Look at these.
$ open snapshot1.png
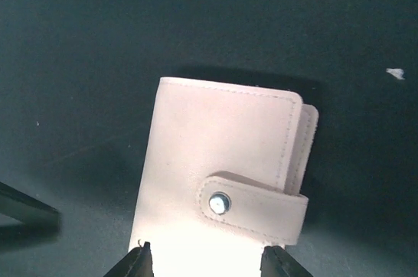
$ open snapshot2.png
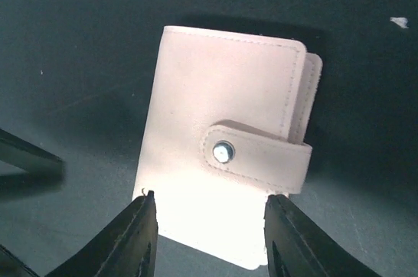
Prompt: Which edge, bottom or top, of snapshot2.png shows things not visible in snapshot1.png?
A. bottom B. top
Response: A

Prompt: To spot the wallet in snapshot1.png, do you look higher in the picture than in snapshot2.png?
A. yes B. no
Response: B

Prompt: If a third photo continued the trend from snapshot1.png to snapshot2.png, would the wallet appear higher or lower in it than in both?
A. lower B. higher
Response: B

